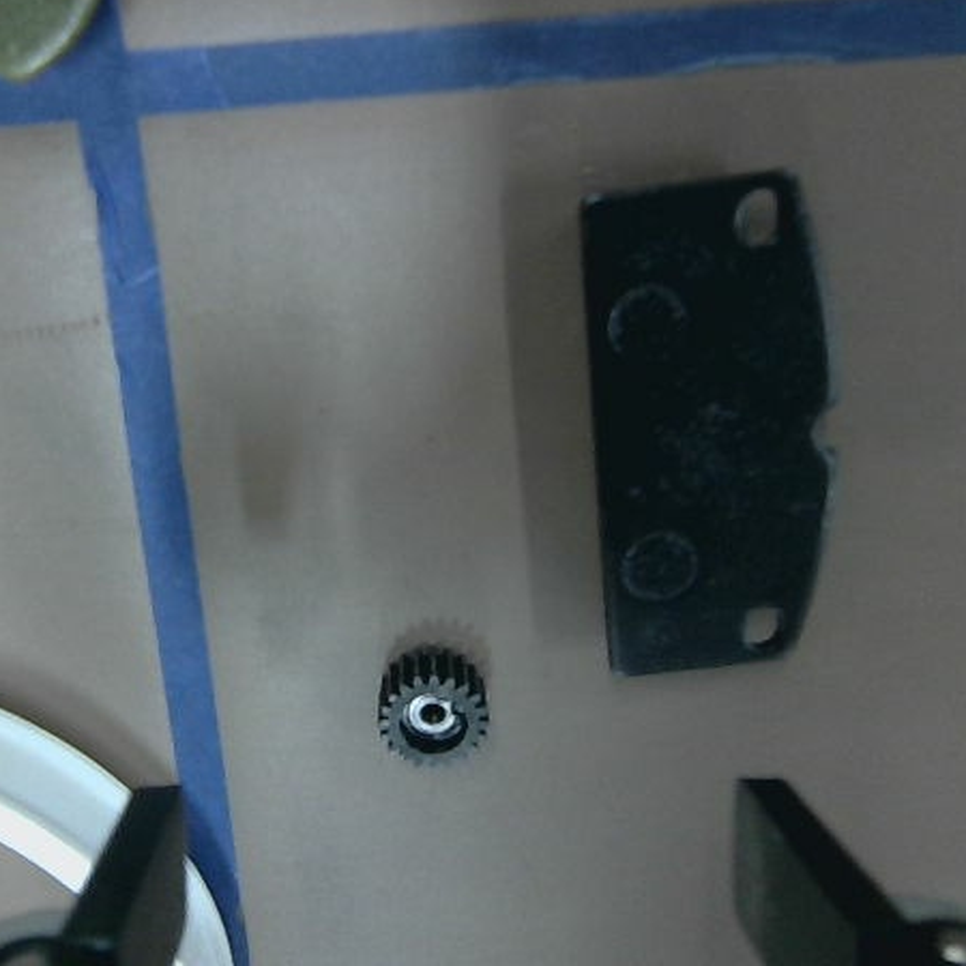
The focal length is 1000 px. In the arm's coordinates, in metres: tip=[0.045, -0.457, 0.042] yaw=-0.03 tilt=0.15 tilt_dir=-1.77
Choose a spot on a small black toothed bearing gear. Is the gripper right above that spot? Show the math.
Small black toothed bearing gear: pixel (436, 713)
Where the gripper would land: (446, 702)
Offset right in the image ≈ -0.002 m
Offset up in the image ≈ -0.004 m
Image right, in the arm's axes = (cos(yaw), sin(yaw)) = (cos(-0.03), sin(-0.03)) = (1.000, -0.030)
Image up, in the arm's axes = (-sin(yaw), cos(yaw)) = (0.030, 1.000)
Move = offset right × image right + offset up × image up = -0.002 × (1.000, -0.030) + (-0.004) × (0.030, 1.000) = (-0.002, -0.004) m
New position = tip + move = (0.045, -0.457) + (-0.002, -0.004) = (0.043, -0.461) m
Length of the move = √((-0.002)² + (-0.004)²) = 0.004 m
Lined up (within 0.02 m)? 0.004 < 0.02, so yes
